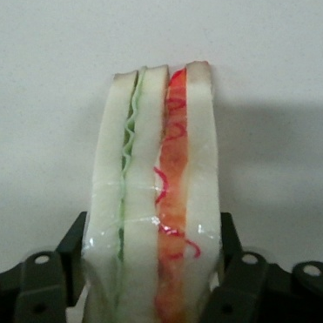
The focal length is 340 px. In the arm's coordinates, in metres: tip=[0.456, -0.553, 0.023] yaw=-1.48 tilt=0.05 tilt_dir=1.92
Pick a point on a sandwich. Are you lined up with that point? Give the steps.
Sandwich: pixel (153, 166)
Going straight down, the gripper lands at: (157, 226)
Offset right in the image ≈ 0.004 m
Offset up in the image ≈ 0.041 m
Image right, in the arm's axes = (cos(yaw), sin(yaw)) = (cos(-1.48), sin(-1.48)) = (0.091, -0.996)
Image up, in the arm's axes = (-sin(yaw), cos(yaw)) = (0.996, 0.091)
Move = offset right × image right + offset up × image up = 0.004 × (0.091, -0.996) + 0.041 × (0.996, 0.091) = (0.041, 0.000) m
New position = tip + move = (0.456, -0.553) + (0.041, 0.000) = (0.497, -0.553) m
Distance to move = √(0.041² + 0.000²) = 0.041 m
Lined up (within 0.02 m)? 0.041 ≥ 0.02, so no
